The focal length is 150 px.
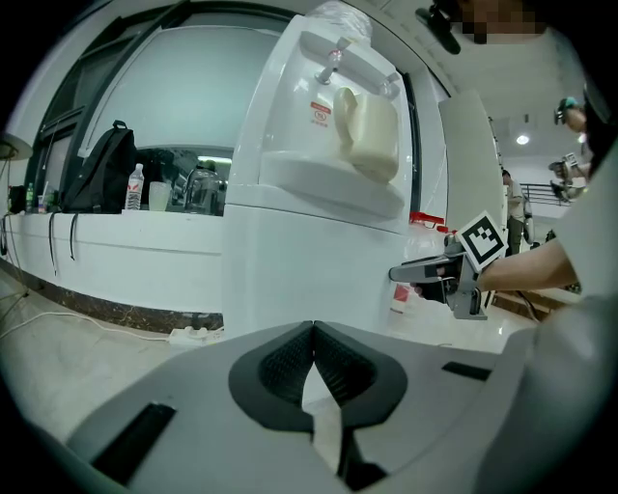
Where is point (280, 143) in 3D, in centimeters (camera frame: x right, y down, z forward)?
(-3.8, -12.9, 15.5)

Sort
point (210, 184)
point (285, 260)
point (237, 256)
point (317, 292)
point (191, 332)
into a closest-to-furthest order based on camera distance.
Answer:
point (237, 256), point (285, 260), point (317, 292), point (191, 332), point (210, 184)

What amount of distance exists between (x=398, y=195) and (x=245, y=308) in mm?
239

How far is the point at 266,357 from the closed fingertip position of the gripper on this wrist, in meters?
0.059

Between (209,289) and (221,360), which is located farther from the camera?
(209,289)

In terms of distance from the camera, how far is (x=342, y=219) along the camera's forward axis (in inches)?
6.93

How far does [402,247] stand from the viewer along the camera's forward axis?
24.1cm

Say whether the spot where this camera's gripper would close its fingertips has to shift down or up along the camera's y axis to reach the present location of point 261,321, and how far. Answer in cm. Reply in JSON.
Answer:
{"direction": "down", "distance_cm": 3.3}

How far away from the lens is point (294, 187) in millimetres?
142

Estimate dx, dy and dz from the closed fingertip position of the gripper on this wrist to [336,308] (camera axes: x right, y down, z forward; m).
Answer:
(0.027, 0.031, 0.083)

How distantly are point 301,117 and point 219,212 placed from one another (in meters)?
0.559

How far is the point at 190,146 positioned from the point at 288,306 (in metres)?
0.931

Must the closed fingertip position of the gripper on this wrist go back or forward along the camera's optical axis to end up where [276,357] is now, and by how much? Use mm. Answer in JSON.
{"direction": "back", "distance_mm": 46}

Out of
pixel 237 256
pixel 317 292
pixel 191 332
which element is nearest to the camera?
pixel 237 256

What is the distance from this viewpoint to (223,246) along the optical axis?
13.0 cm

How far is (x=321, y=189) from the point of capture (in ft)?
0.483

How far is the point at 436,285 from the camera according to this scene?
0.675 feet

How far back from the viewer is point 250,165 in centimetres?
12.8

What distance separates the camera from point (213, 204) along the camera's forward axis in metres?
0.501

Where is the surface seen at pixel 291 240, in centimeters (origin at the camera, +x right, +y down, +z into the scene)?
(-2.2, -0.8, 15.5)

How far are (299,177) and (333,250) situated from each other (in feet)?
0.306

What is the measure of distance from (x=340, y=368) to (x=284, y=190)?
155mm

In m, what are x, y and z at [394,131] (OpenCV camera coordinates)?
(0.092, -0.130, 0.124)

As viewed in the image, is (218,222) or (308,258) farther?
(218,222)

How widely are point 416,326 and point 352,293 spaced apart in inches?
18.18

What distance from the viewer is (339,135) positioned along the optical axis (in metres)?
0.119

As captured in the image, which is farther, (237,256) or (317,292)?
(317,292)
